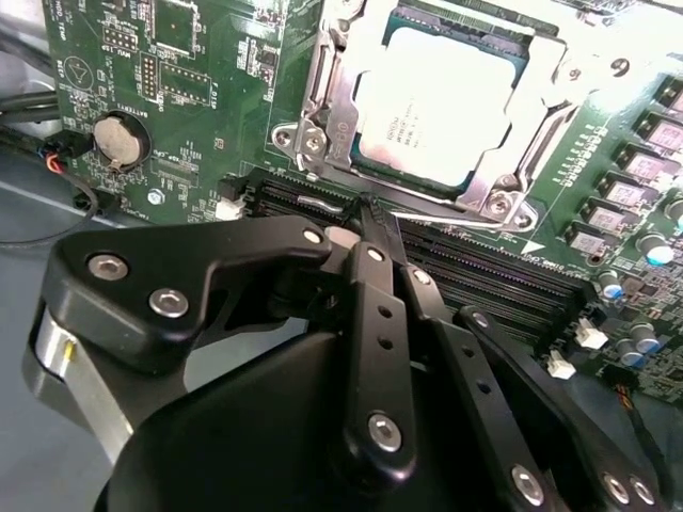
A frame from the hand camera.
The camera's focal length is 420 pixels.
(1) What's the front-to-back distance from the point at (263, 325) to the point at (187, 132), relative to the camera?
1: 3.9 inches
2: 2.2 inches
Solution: 2
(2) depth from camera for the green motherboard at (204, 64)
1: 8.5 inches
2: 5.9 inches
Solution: 2
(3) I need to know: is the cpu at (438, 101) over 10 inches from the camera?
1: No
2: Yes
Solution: 1
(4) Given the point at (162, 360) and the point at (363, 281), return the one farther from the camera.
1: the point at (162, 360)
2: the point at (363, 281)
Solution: 2
